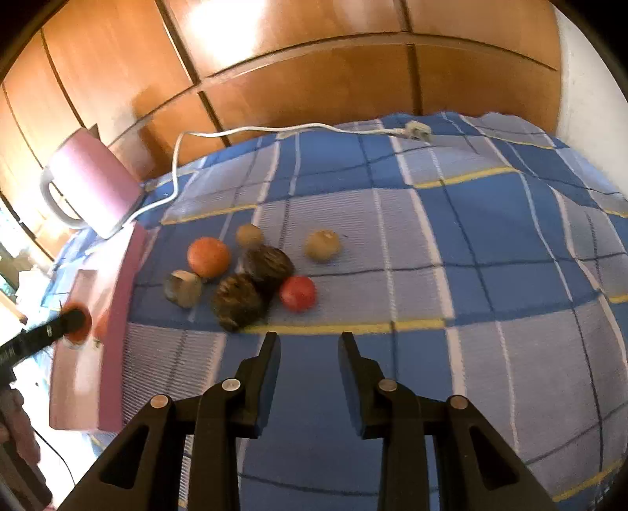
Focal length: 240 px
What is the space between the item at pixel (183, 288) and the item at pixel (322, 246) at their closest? roughly 3.9 inches
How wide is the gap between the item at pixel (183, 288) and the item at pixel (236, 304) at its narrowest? roughly 1.5 inches
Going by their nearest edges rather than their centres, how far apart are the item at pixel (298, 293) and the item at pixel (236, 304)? roughly 0.5 inches
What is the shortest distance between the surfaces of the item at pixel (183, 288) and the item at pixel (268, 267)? roughly 2.3 inches
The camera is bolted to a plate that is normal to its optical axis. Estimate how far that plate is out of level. roughly 42 degrees
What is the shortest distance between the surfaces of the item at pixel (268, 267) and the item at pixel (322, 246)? roughly 0.6 inches
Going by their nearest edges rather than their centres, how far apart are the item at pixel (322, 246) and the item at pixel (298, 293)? roughly 1.0 inches
